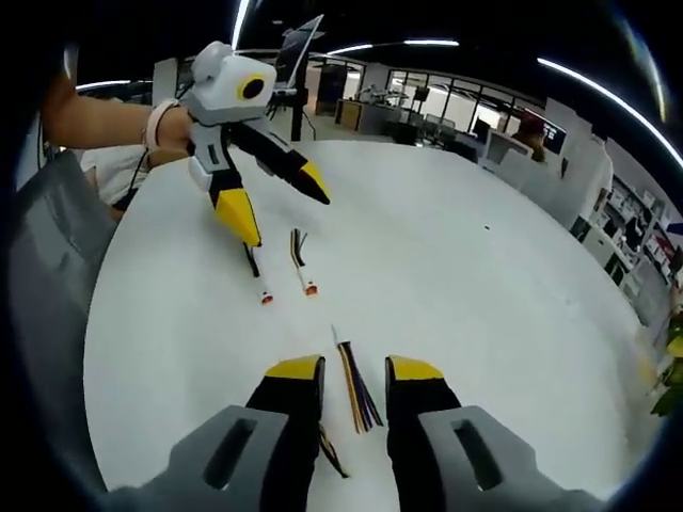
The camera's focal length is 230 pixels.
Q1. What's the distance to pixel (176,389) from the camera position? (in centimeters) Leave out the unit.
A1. 10.2

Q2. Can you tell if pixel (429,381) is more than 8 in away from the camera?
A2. No.

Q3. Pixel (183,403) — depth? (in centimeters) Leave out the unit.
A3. 9.7

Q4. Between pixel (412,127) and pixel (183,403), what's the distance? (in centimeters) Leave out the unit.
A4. 543.9

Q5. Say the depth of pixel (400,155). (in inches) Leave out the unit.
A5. 24.4

